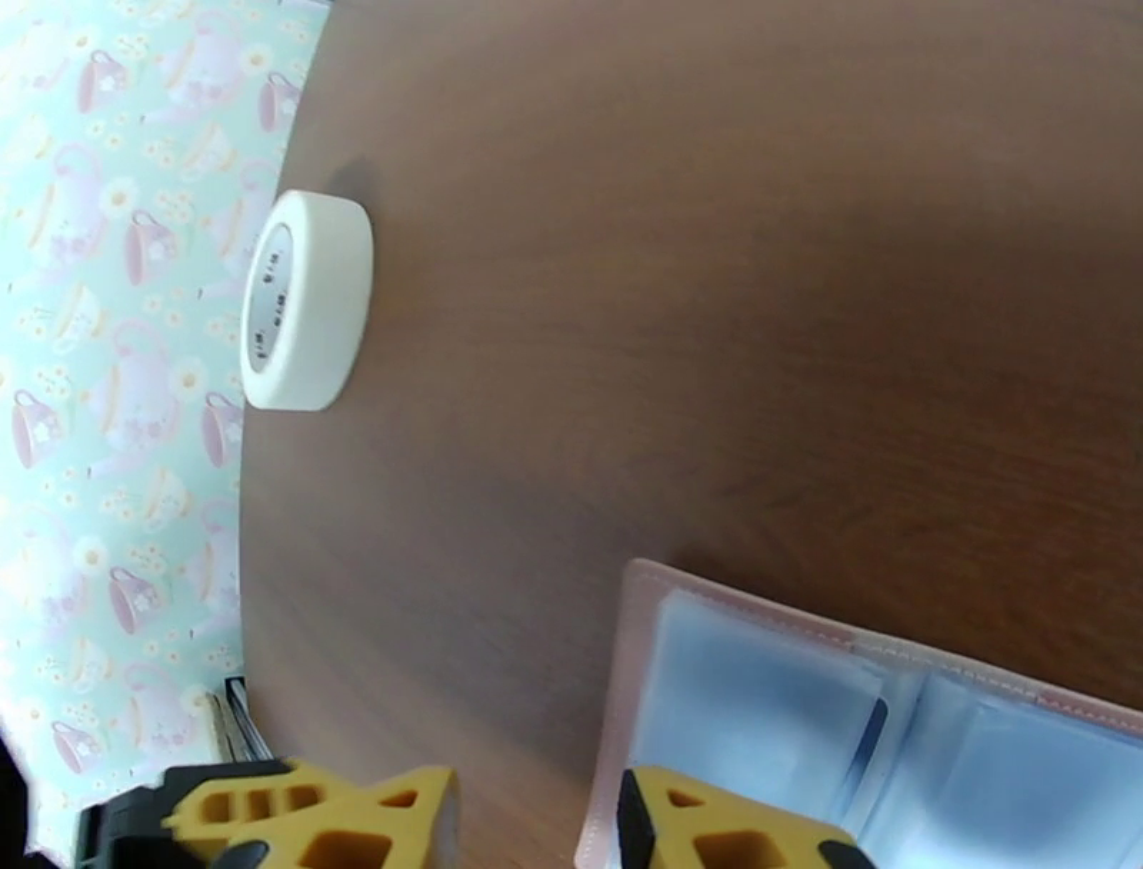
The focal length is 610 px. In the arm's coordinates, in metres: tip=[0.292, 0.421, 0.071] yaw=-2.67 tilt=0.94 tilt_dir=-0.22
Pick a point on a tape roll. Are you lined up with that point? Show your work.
Tape roll: pixel (300, 300)
Where the gripper would land if lowered vertically: (740, 697)
Gap right in the image ≈ -0.181 m
Gap up in the image ≈ 0.134 m
Image right, in the arm's axes = (cos(yaw), sin(yaw)) = (cos(-2.67), sin(-2.67)) = (-0.891, -0.454)
Image up, in the arm's axes = (-sin(yaw), cos(yaw)) = (0.454, -0.891)
Move = gap right × image right + gap up × image up = -0.181 × (-0.891, -0.454) + 0.134 × (0.454, -0.891) = (0.222, -0.037) m
Target = tip + move = (0.292, 0.421) + (0.222, -0.037) = (0.514, 0.384) m
Length of the move = √(0.222² + (-0.037)²) = 0.225 m
Lined up (within 0.02 m)? 0.225 ≥ 0.02, so no
